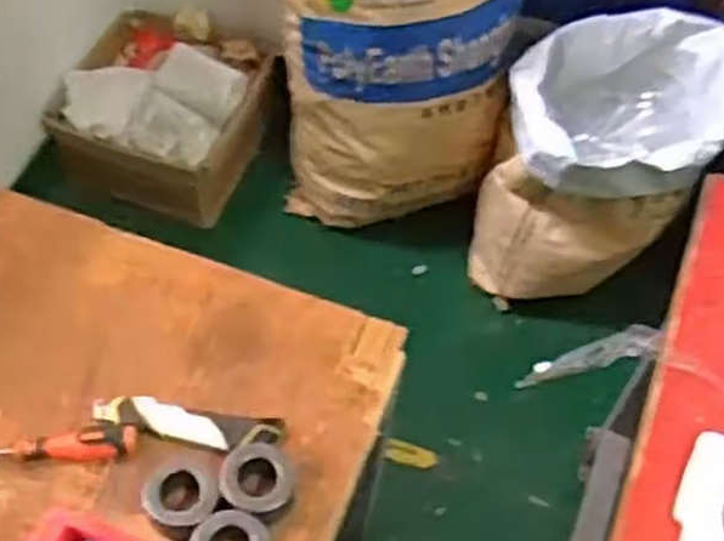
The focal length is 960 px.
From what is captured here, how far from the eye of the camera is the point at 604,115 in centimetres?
157.1

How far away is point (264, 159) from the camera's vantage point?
5.976 feet

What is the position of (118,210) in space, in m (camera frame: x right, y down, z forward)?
(-0.419, -0.102, 1.651)

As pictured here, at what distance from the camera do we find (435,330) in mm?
1721

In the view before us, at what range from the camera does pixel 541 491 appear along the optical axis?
145.4cm

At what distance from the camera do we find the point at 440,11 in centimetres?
141.7

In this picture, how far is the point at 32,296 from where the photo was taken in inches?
35.50

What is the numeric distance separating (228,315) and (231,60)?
38.35 inches

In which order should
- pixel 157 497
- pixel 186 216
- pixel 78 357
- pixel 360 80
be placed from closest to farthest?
pixel 157 497 → pixel 78 357 → pixel 360 80 → pixel 186 216

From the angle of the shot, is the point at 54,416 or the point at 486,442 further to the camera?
the point at 486,442

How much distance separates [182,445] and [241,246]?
996 mm

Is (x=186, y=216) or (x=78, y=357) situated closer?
(x=78, y=357)

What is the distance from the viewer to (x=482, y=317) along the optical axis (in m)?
1.698

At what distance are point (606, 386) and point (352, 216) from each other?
1.710 feet

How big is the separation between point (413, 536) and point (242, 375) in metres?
0.702

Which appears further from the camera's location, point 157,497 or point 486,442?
point 486,442

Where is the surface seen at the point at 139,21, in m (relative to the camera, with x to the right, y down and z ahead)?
(-0.405, -0.450, 1.765)

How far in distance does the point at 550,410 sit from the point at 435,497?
0.231 meters

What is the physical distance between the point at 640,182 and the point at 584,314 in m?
0.275

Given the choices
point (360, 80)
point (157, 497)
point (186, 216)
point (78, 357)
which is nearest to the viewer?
point (157, 497)

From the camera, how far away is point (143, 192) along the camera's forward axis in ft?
5.366

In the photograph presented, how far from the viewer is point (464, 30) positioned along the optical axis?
1462 millimetres

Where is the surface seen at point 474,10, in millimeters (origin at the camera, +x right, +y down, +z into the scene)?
(165, -383, 1457)
